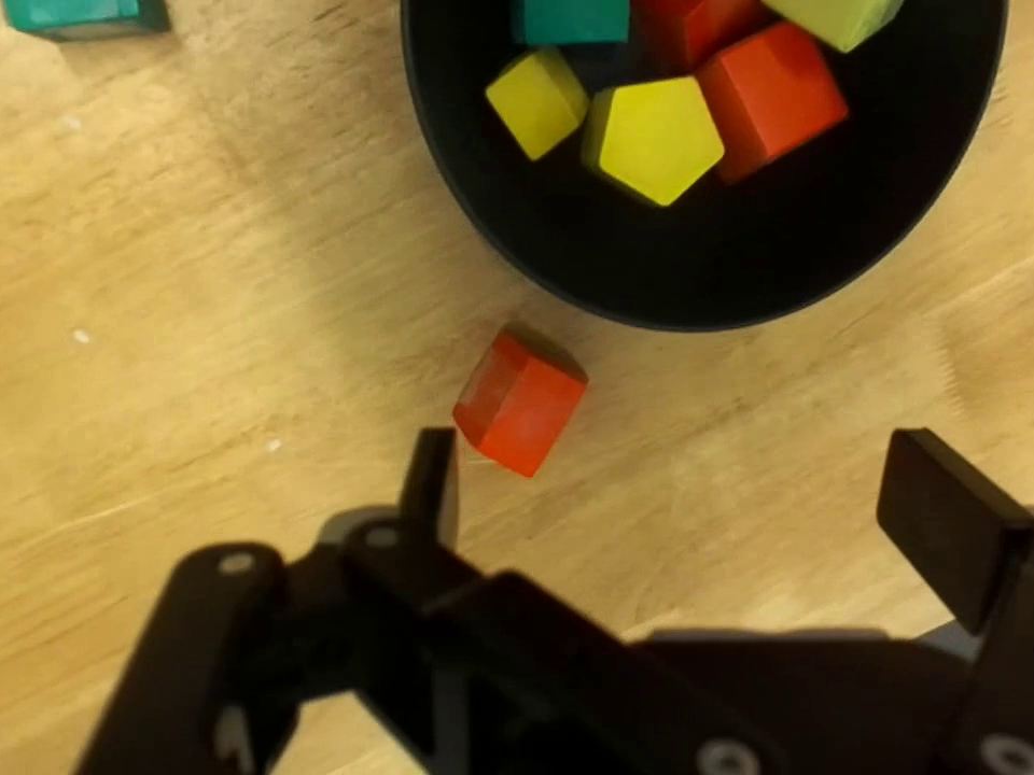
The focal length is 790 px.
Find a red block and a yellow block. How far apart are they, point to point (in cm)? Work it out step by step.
Red block: pixel (520, 396), depth ≈ 27.4 cm
Yellow block: pixel (535, 95), depth ≈ 25.4 cm
Offset across the image ≈ 9.7 cm
Depth offset = 27.4 - 25.4 = 2.0 cm
Distance = √(offset across the image² + depth offset²) = √(9.7² + 2.0²) = 9.9 cm
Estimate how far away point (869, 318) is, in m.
0.316
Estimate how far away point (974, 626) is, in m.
0.131
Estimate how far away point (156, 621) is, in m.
0.094
